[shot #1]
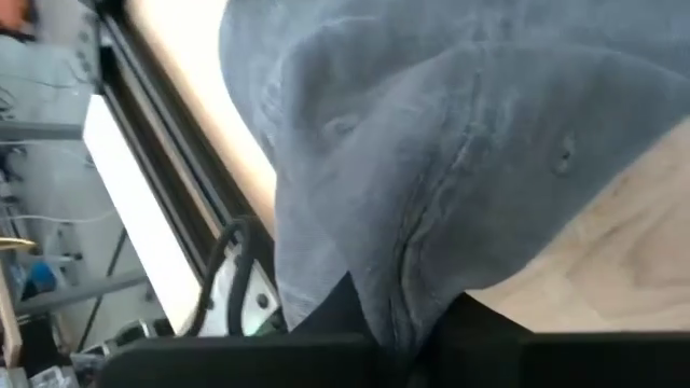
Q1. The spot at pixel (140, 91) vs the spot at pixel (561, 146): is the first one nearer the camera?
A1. No

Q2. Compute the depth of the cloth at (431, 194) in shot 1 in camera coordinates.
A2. Approximately 3 inches

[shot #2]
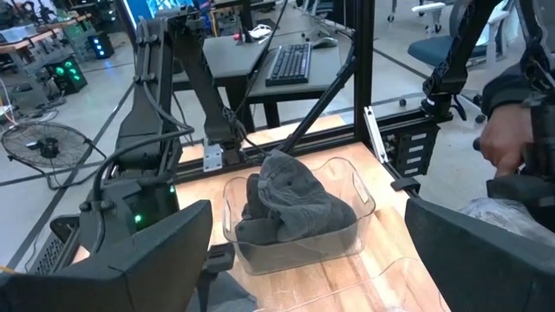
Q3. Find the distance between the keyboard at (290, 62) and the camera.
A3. Approximately 47 inches

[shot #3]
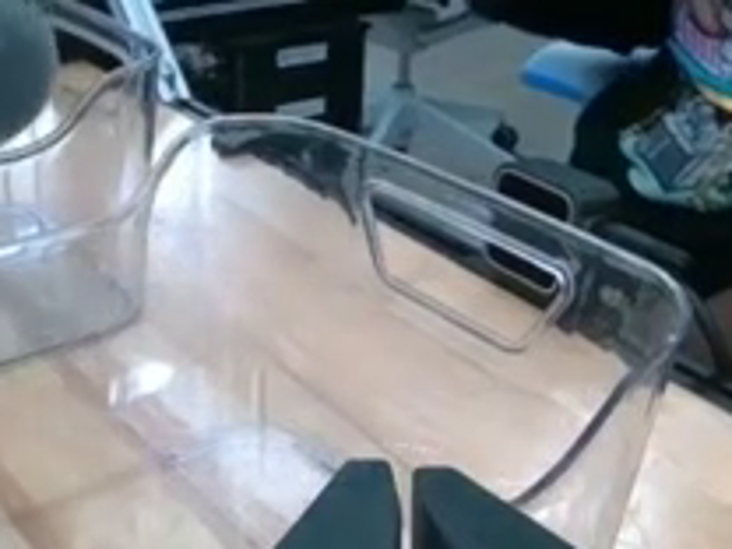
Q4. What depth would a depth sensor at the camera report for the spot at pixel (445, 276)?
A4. Approximately 20 inches

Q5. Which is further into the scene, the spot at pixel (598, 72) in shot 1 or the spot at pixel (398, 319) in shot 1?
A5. The spot at pixel (598, 72) in shot 1

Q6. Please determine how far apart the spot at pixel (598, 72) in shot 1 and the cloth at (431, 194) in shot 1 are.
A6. Approximately 3 inches

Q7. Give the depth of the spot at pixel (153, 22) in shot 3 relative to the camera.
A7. Approximately 29 inches

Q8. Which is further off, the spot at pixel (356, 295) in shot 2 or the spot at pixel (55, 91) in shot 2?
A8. The spot at pixel (55, 91) in shot 2

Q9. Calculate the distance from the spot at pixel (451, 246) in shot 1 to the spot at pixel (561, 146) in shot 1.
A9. Approximately 2 inches

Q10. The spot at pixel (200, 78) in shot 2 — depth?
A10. Approximately 23 inches

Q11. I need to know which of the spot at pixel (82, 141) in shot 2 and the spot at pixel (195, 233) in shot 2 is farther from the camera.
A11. The spot at pixel (82, 141) in shot 2

